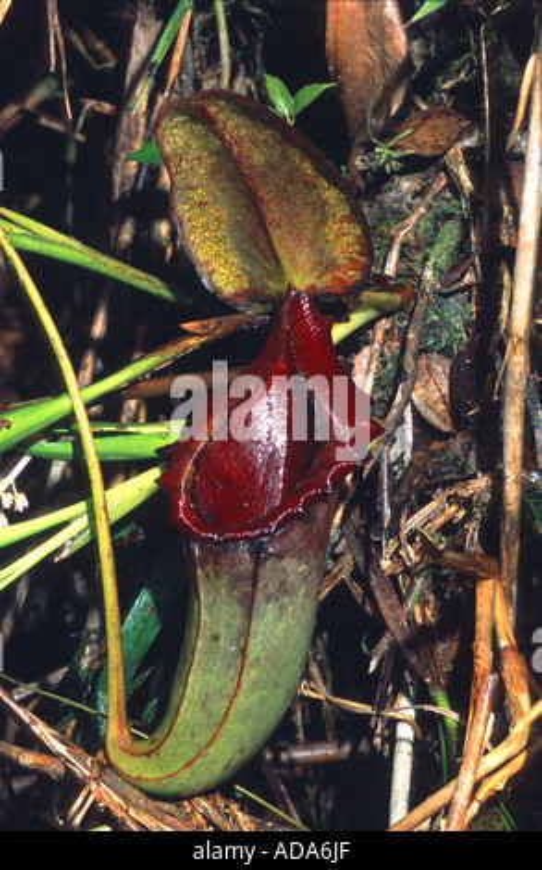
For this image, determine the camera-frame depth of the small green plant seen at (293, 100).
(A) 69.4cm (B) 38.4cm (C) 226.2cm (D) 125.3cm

(B)

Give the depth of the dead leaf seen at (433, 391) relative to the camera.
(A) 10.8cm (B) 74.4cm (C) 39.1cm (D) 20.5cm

(C)

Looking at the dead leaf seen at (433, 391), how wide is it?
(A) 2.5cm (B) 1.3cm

(B)

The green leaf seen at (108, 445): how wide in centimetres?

1.1cm.

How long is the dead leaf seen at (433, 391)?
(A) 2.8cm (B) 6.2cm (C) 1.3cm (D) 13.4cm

(A)

